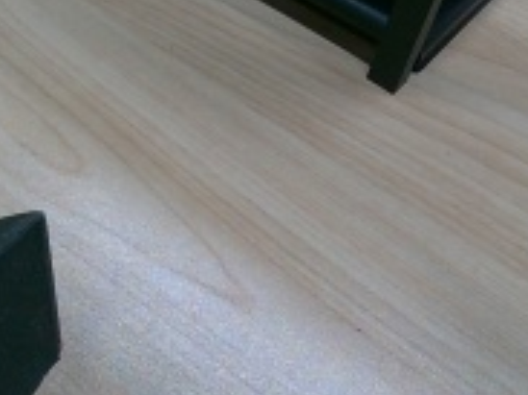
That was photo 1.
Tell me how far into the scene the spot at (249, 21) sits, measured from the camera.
19.0 cm.

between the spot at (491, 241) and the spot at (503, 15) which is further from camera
The spot at (503, 15).

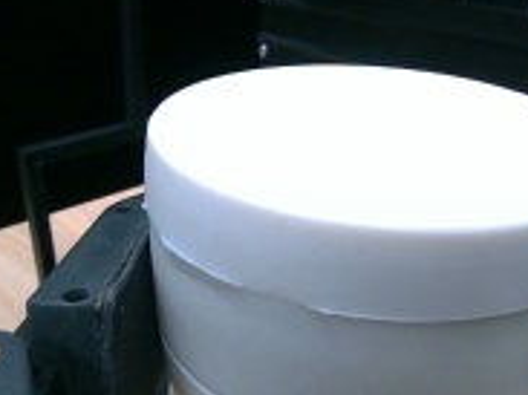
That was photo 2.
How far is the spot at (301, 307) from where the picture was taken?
6.2 cm.

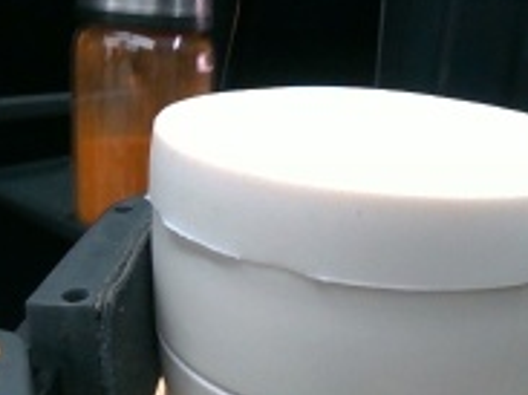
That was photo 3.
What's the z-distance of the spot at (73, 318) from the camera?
7.3 cm.

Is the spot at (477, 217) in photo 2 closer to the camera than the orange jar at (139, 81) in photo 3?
Yes.

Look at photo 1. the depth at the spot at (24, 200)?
13.4 cm.

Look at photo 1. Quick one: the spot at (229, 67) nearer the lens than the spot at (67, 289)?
No.

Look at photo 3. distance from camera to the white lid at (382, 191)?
6.2 cm.

